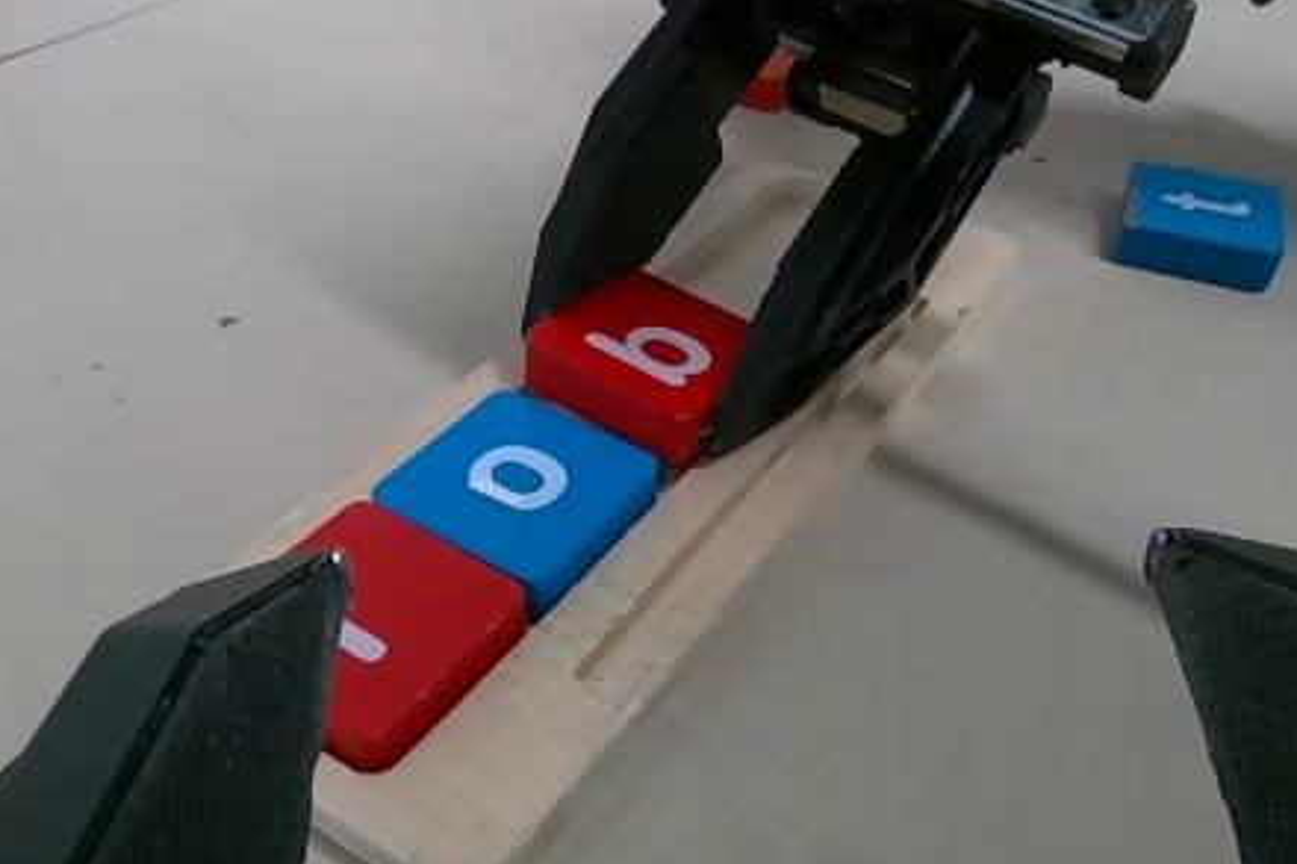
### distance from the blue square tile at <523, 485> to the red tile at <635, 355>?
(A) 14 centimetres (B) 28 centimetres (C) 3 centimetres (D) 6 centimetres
(C) 3 centimetres

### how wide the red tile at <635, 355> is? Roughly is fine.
3 centimetres

